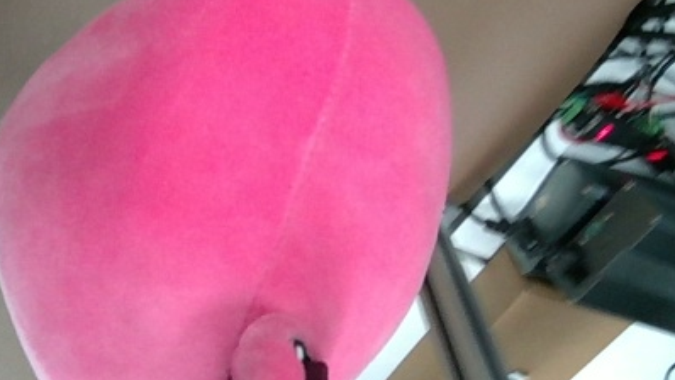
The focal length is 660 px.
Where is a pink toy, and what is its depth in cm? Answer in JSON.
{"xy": [219, 173], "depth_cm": 15.9}
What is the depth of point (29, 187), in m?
0.17
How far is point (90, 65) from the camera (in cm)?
18.3
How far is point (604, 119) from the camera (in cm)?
60.1
